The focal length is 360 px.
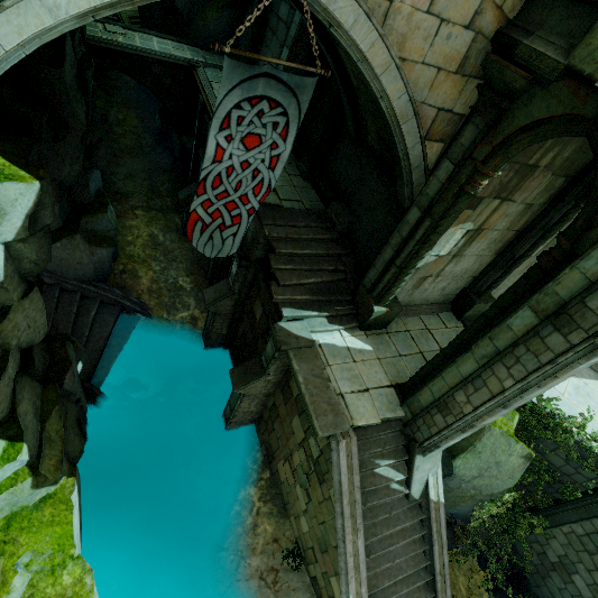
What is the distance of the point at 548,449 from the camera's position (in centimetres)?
1111

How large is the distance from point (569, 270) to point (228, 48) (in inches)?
242

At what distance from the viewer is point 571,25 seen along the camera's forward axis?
18.8ft

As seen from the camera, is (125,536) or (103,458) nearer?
(125,536)

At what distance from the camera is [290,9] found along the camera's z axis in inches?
538

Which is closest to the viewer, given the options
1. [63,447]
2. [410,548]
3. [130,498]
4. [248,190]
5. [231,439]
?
[248,190]

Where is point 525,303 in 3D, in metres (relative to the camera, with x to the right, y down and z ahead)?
(3.92, 0.08, 6.43)

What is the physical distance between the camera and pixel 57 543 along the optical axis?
7125 mm

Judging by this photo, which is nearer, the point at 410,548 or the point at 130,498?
the point at 410,548

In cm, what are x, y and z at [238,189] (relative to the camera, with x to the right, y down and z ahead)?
(-124, -222, 719)

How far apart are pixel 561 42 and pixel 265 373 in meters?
8.94

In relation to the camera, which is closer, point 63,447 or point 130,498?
point 63,447

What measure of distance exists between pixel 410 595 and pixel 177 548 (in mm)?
6328

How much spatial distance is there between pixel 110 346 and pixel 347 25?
40.0 ft

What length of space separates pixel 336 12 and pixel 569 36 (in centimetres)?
367

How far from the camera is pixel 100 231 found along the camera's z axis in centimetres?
1305

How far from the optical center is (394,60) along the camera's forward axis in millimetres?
6122

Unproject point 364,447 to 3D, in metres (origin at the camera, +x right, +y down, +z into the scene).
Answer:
(1.55, 3.57, 8.77)

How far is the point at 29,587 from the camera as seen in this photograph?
670 cm

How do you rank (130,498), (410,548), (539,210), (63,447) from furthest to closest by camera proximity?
(130,498) → (539,210) → (410,548) → (63,447)

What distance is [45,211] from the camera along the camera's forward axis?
6.65 meters

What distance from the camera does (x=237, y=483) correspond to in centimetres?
1163

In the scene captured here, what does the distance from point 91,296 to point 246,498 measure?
911cm
